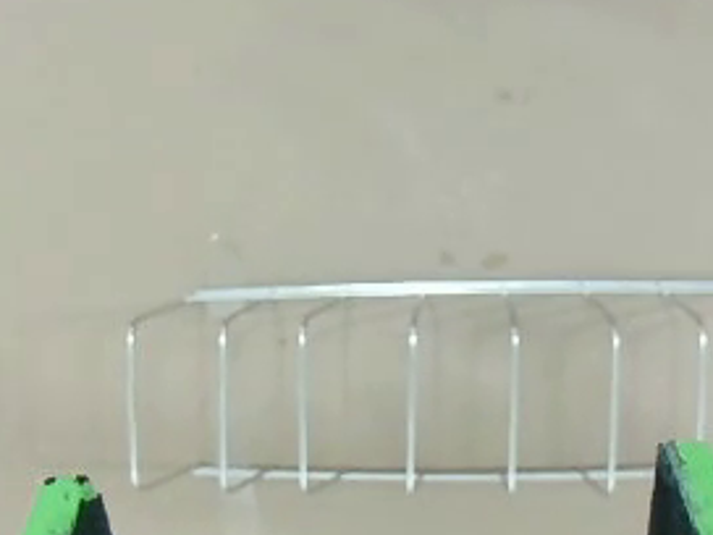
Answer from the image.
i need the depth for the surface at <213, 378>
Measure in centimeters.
46.8 centimeters.
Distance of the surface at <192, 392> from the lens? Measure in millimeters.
470 millimeters.
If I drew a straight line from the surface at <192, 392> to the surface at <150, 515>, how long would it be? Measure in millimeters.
69 millimeters.
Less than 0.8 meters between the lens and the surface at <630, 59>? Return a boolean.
True
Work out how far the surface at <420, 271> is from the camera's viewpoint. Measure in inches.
17.9 inches.
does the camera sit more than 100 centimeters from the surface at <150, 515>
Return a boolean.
False
